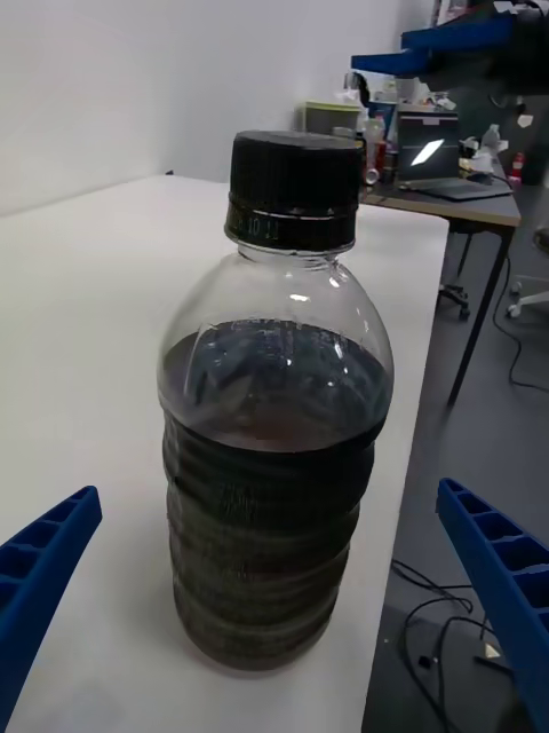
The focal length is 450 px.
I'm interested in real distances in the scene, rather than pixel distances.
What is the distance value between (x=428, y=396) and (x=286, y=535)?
1761 millimetres

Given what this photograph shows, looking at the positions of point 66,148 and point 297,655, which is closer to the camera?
point 297,655

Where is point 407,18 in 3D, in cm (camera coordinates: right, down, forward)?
(82.9, -214.7, 273.3)

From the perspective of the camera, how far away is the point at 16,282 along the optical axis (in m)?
0.462

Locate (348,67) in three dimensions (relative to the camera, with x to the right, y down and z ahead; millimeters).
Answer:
(331, -1322, 1953)

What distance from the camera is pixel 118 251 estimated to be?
0.554m

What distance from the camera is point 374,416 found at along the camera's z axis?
4.71 inches

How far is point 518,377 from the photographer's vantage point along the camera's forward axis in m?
1.895

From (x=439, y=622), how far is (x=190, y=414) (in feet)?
3.459

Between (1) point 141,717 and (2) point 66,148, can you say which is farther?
(2) point 66,148

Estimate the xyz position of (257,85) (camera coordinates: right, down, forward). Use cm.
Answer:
(-4.1, -79.1, 124.5)

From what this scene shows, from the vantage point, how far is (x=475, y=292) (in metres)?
2.641

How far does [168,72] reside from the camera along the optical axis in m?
0.890

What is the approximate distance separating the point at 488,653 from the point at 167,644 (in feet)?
3.109

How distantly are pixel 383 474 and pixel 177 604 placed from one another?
0.460ft

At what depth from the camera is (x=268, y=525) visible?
12.4cm

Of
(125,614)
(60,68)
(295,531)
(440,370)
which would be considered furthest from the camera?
(440,370)

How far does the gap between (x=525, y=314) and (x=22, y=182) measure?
2.466 meters

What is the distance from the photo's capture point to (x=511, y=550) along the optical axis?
0.118m

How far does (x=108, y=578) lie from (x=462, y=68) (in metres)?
0.582

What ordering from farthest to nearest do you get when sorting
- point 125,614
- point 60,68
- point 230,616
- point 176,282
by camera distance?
point 60,68, point 176,282, point 125,614, point 230,616

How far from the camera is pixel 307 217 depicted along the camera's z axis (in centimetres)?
9.6

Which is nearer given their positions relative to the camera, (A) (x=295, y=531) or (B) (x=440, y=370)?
(A) (x=295, y=531)
